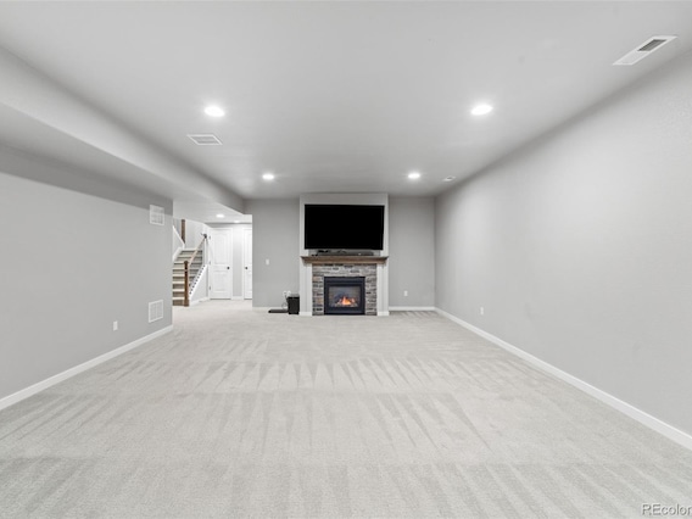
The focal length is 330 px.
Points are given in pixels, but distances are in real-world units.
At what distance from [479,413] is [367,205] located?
17.2ft

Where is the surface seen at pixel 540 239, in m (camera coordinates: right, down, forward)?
(2.23, -0.23, 3.93)

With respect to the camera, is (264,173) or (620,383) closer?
(620,383)

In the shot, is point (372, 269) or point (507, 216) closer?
point (507, 216)

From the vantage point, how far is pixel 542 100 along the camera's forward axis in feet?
9.75

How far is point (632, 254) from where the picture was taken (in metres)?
2.73

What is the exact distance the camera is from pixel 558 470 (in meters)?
2.05

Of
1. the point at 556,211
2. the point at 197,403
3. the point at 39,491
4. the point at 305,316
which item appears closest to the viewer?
the point at 39,491

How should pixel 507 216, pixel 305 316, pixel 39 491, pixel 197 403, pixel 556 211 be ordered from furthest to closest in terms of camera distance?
1. pixel 305 316
2. pixel 507 216
3. pixel 556 211
4. pixel 197 403
5. pixel 39 491

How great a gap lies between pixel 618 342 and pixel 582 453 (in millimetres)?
1121

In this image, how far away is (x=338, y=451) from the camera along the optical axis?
2.17 meters

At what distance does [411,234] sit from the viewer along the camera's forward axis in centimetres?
801

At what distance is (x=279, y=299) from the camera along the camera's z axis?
803cm

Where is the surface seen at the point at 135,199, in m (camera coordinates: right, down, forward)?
(-3.07, -0.88, 4.65)

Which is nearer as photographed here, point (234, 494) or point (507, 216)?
point (234, 494)

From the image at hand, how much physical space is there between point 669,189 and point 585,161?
2.93 feet

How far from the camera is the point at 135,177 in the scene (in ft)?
13.0

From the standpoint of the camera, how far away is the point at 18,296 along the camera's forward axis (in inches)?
113

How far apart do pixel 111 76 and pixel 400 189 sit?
5.41m

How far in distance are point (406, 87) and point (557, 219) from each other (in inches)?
88.2

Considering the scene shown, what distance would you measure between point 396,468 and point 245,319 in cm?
533

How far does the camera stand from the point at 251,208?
7946mm

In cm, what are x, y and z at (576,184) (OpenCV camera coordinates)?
(225, -73, 335)
